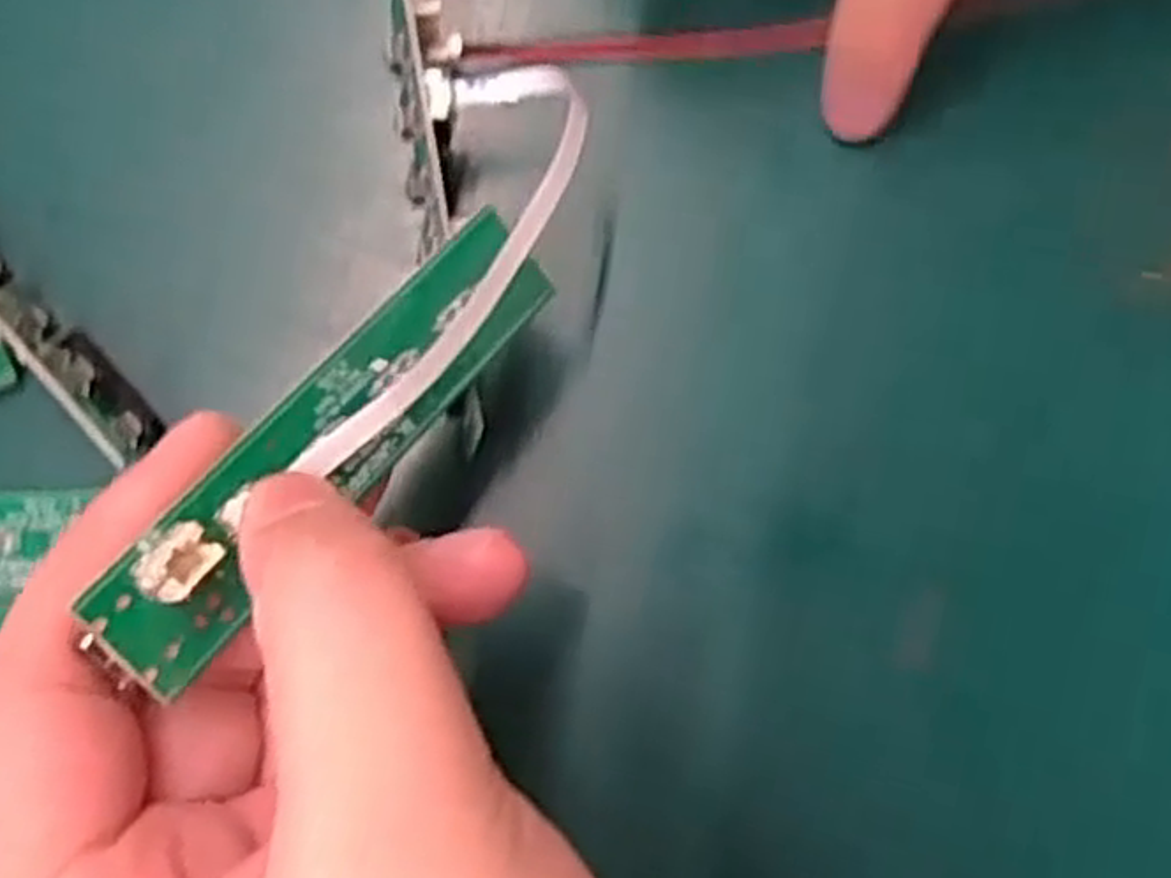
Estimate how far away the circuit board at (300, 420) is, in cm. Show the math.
Endpoints: (123, 671), (535, 260)
Actual span ~ 7.9 cm
Span in the image = sqrt((535 - 123)**2 + (671 - 260)**2) = 582 px
Focal length ~ 1260 px
Distance from the camera = focal length * actual span / span in the image = 1260 * 7.9 / 582 = 17.1 cm
